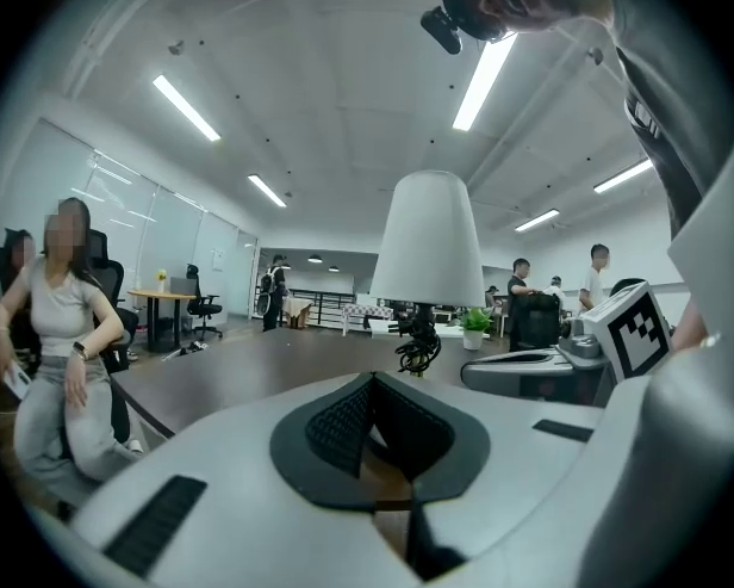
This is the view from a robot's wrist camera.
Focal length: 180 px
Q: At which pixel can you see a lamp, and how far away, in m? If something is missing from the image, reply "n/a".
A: <430, 242>, 0.2 m
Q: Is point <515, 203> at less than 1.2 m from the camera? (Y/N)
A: N.
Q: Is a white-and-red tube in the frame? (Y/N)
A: N.
